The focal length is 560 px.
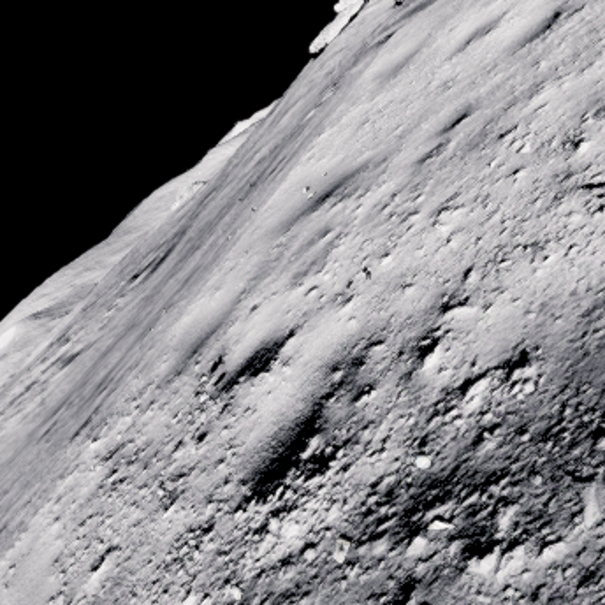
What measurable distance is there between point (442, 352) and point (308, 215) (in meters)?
2.83

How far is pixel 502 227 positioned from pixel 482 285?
391mm

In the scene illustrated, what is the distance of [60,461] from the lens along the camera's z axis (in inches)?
226

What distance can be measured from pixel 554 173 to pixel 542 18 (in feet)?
9.42

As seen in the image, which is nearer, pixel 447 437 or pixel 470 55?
pixel 447 437

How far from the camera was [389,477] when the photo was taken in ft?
7.01

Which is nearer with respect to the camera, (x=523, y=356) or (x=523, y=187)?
(x=523, y=356)

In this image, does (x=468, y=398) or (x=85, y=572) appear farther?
(x=85, y=572)

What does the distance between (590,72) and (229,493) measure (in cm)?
308

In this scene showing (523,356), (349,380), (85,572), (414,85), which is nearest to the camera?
(523,356)

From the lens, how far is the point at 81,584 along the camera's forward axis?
337 centimetres

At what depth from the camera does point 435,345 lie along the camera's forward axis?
247 centimetres

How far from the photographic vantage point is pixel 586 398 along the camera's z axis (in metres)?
1.69

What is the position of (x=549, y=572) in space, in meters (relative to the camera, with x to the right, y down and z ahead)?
(0.61, 0.66, 1.32)

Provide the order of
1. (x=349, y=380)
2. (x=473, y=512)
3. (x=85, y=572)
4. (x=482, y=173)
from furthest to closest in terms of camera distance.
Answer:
1. (x=85, y=572)
2. (x=482, y=173)
3. (x=349, y=380)
4. (x=473, y=512)

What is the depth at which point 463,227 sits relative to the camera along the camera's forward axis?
2.98 metres

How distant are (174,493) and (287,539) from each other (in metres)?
1.18

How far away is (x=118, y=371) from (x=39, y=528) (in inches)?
112

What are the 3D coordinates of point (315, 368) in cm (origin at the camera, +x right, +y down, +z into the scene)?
(9, 36, 310)

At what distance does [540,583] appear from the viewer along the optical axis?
1.32 metres

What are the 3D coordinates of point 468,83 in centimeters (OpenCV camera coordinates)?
(146, -189, 476)

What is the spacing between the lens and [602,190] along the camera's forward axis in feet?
7.70

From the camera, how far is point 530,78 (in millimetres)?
3775
